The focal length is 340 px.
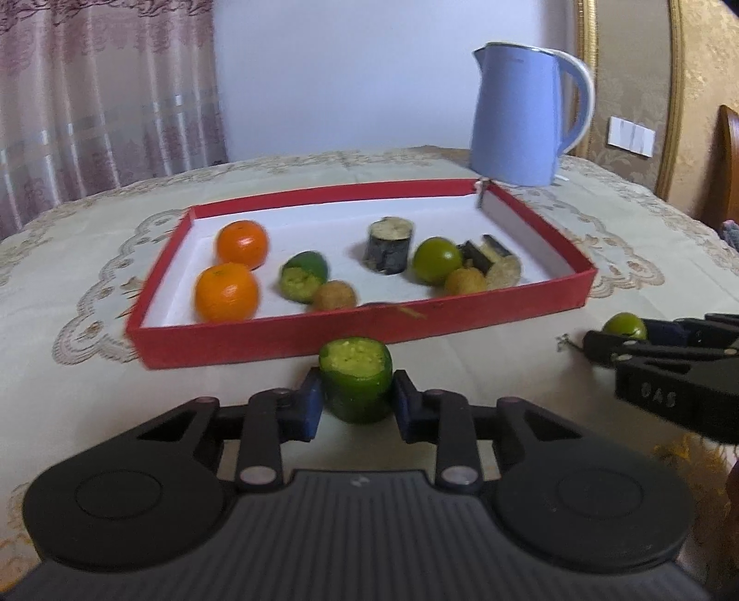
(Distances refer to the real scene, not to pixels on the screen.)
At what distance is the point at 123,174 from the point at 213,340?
0.945m

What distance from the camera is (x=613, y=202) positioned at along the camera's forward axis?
45.0cm

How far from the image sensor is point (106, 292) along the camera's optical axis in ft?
0.818

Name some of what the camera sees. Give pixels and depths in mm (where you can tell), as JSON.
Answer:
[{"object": "counter", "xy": [508, 370], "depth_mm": 183}, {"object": "red tray", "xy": [370, 331]}, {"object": "cut green fruit", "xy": [356, 386], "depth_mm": 134}]

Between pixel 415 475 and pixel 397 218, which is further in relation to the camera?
pixel 397 218

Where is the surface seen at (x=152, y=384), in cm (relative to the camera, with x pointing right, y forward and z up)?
(-12.3, 17.2, -5.4)

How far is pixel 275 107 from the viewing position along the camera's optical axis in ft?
3.595

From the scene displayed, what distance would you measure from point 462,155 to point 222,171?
1.450 ft

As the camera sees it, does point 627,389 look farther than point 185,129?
No

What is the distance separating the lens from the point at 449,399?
97mm

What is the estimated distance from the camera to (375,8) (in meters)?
0.826

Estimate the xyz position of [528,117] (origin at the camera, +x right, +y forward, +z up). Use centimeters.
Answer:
(25.5, 43.0, 26.7)

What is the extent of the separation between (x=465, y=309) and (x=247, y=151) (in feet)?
4.161

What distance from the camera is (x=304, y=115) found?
1.097 meters

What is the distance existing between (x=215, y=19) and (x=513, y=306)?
1409 millimetres

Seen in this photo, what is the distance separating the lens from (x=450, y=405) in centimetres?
9.3

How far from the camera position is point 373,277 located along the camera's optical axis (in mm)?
259

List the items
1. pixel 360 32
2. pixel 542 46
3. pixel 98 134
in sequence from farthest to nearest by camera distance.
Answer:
pixel 360 32 > pixel 542 46 > pixel 98 134
